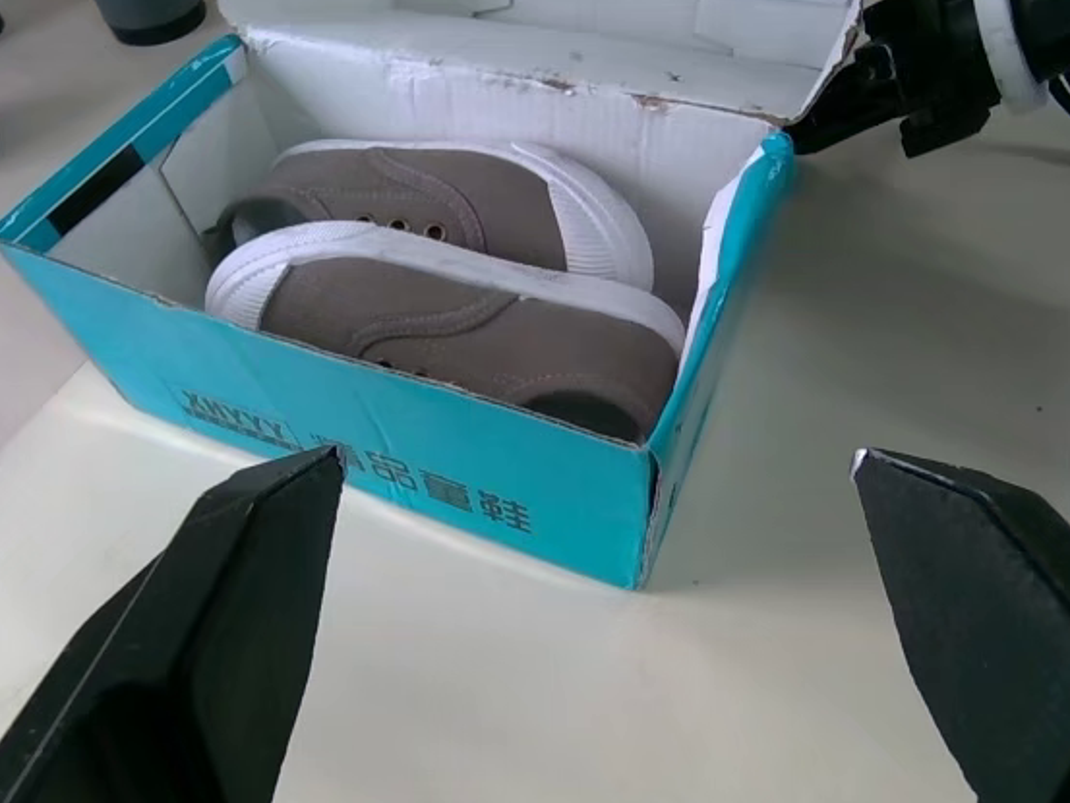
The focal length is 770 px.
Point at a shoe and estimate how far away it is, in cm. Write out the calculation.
Location: (509, 202)
Opposite edges: (253, 191), (639, 221)
Apparent size = √((639 − 253)² + (221 − 191)²) = 387 px
Actual size ≈ 14.5 cm
Distance from the camera = focal length × actual size ÷ apparent size = 770 × 14.5 ÷ 387 = 28.9 cm
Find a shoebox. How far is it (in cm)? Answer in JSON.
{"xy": [664, 78], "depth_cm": 27.6}
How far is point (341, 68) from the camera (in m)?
0.295
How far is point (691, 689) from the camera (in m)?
0.222
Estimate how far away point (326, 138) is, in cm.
31.6
